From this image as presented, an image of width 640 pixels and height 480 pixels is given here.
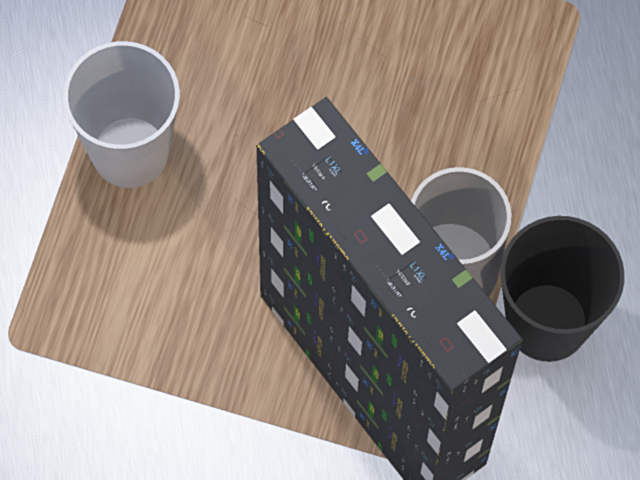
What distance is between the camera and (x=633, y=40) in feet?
6.434

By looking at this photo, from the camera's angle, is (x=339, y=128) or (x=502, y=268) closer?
(x=339, y=128)

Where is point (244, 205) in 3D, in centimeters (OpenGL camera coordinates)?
(-5.5, 2.5, -191.2)

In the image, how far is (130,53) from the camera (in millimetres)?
1843

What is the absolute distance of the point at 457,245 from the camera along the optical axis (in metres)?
1.900

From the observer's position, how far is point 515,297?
1.879 meters

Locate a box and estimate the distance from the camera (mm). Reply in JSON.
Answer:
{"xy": [379, 300], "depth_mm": 1575}

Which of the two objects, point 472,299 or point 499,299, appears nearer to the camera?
point 472,299

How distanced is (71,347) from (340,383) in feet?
0.650

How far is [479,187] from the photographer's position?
1.823m

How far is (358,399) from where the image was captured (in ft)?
5.937

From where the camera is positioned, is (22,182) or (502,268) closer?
(502,268)

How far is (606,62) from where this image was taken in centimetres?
195.5

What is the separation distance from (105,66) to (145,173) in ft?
0.279

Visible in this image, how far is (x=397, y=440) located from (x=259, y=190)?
0.216 m

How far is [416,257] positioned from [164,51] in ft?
1.424

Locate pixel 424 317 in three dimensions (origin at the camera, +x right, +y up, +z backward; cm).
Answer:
(6.2, -4.6, -157.1)

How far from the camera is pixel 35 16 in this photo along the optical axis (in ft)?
6.434
